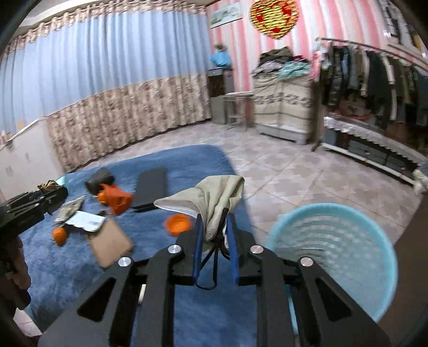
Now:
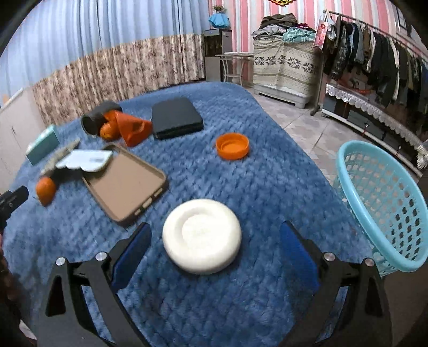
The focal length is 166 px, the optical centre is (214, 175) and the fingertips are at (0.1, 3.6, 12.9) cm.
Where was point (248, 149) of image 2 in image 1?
[190, 227]
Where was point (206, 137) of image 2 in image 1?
[167, 214]
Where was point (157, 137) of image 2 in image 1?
[134, 210]
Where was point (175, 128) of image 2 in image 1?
[146, 205]
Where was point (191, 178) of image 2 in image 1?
[149, 246]
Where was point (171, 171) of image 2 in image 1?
[138, 239]
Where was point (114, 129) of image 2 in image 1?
[106, 199]
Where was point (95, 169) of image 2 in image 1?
[93, 229]
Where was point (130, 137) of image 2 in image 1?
[116, 208]
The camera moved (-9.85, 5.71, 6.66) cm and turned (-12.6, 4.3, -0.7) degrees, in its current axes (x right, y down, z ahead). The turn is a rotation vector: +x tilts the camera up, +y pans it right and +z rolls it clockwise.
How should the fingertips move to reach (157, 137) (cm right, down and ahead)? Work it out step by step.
Match in image 1: (134, 210)
Lens distortion: too large to triangulate
Depth ≈ 22.4 cm
Right of the camera ≈ -8.2 cm
Down from the camera ≈ -5.5 cm
Offset = (right, down, depth) − fingertips = (-8.2, -5.5, 22.4) − (0.1, 3.6, 12.9) = (-8.3, -9.1, 9.5) cm
Would the fingertips close on that exact spot? no
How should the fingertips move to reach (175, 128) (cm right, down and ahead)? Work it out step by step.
Match in image 1: (146, 205)
Lens distortion: too large to triangulate
Depth ≈ 22.6 cm
Right of the camera ≈ -5.6 cm
Down from the camera ≈ -6.7 cm
Offset = (right, down, depth) − fingertips = (-5.6, -6.7, 22.6) − (0.1, 3.6, 12.9) = (-5.7, -10.3, 9.7) cm
Would the fingertips close on that exact spot? no
